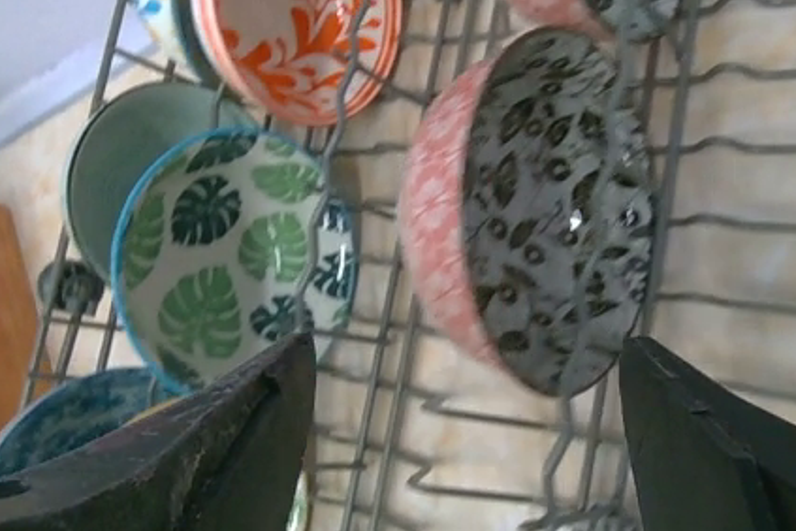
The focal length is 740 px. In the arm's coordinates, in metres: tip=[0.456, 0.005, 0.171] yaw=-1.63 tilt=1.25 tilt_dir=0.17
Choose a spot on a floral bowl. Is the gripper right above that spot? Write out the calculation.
Floral bowl: pixel (507, 217)
Where the gripper would land: (702, 406)
Error right in the picture ~ -0.052 m
Error up in the picture ~ 0.069 m
Picture right, in the arm's axes = (cos(yaw), sin(yaw)) = (cos(-1.63), sin(-1.63)) = (-0.059, -0.998)
Picture up, in the arm's axes = (-sin(yaw), cos(yaw)) = (0.998, -0.059)
Move = error right * picture right + error up * picture up = -0.052 * (-0.059, -0.998) + 0.069 * (0.998, -0.059) = (0.072, 0.048) m
Goal = tip + move = (0.456, 0.005) + (0.072, 0.048) = (0.528, 0.053) m
Distance to move = sqrt(0.072**2 + 0.048**2) = 0.087 m
Lined up (within 0.02 m)? 0.087 >= 0.02, so no
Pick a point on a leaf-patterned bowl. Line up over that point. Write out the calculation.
Leaf-patterned bowl: pixel (213, 249)
Where the gripper would land: (702, 406)
Error right in the picture ~ -0.208 m
Error up in the picture ~ 0.080 m
Picture right, in the arm's axes = (cos(yaw), sin(yaw)) = (cos(-1.63), sin(-1.63)) = (-0.059, -0.998)
Picture up, in the arm's axes = (-sin(yaw), cos(yaw)) = (0.998, -0.059)
Move = error right * picture right + error up * picture up = -0.208 * (-0.059, -0.998) + 0.080 * (0.998, -0.059) = (0.092, 0.203) m
Goal = tip + move = (0.456, 0.005) + (0.092, 0.203) = (0.548, 0.208) m
Distance to move = sqrt(0.092**2 + 0.203**2) = 0.223 m
Lined up to begin with (within 0.02 m)? 0.223 >= 0.02, so no
